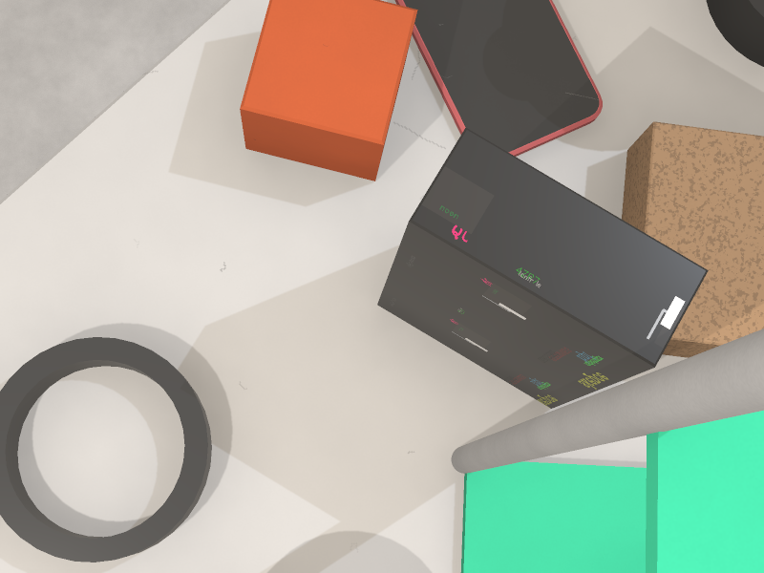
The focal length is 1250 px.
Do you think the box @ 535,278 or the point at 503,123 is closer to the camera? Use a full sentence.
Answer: Between the box @ 535,278 and the point at 503,123, the one that comes first in depth is the box @ 535,278.
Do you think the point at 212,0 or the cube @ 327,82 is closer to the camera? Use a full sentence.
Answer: Between the point at 212,0 and the cube @ 327,82, the one that comes first in depth is the cube @ 327,82.
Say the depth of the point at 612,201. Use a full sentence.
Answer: Looking through the camera, the point at 612,201 is about 59.8cm away.
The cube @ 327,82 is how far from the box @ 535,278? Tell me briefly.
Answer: The distance from the box @ 535,278 to the cube @ 327,82 is 16.6cm.
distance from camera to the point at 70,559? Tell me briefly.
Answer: The depth of the point at 70,559 is 53.0cm.
